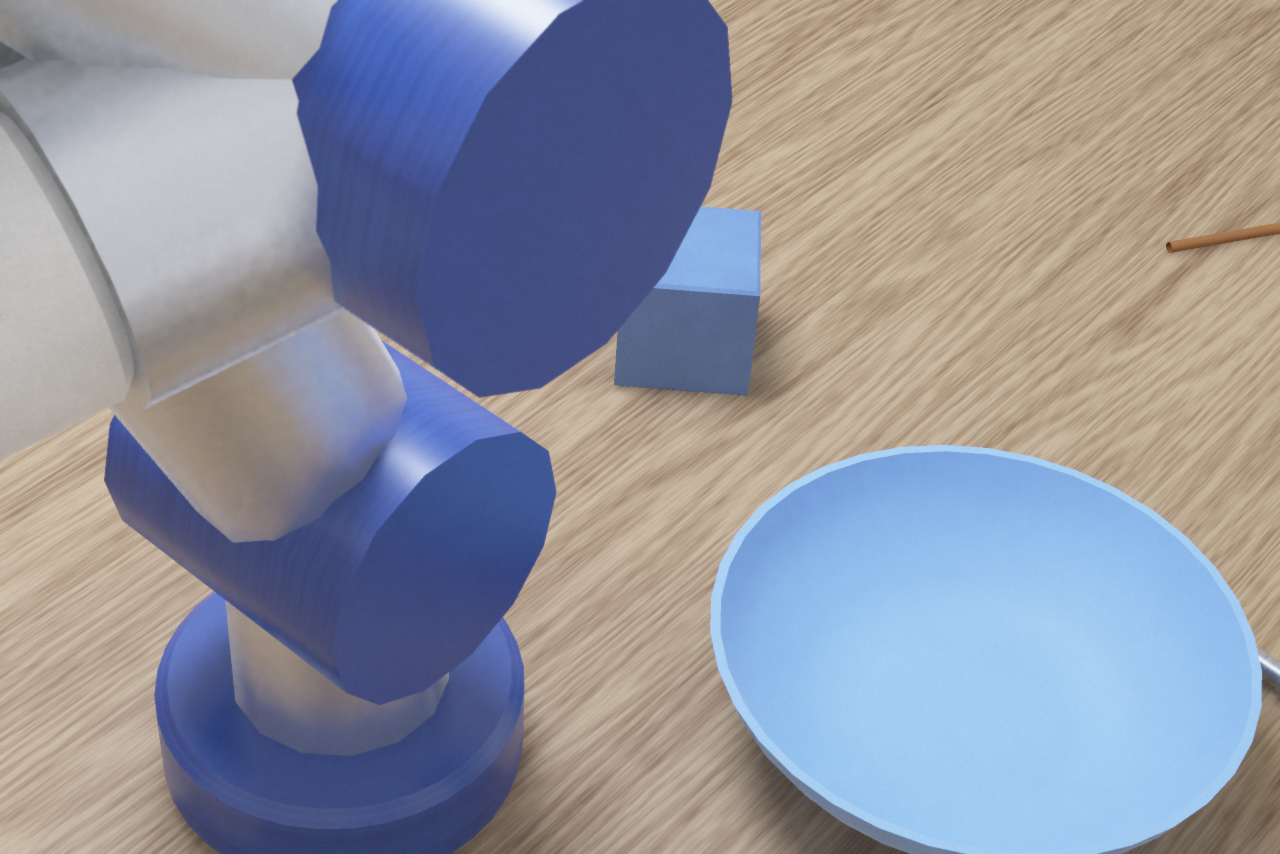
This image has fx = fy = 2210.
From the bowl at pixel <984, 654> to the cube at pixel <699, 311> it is sixteen centimetres.
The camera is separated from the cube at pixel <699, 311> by seventy-eight centimetres.
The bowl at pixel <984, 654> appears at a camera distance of seventy-two centimetres.
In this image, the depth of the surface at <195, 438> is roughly fifty-one centimetres.
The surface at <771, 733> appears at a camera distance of sixty-six centimetres.
